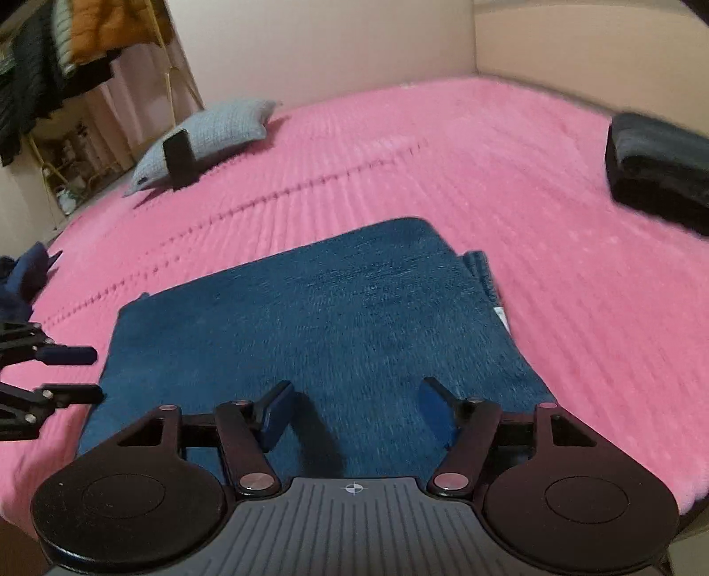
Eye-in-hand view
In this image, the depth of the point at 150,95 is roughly 52.3 inches.
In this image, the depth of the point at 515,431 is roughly 3.0 inches.
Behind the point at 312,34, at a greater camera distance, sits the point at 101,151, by 19.4 inches.
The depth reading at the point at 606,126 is 17.1 inches.
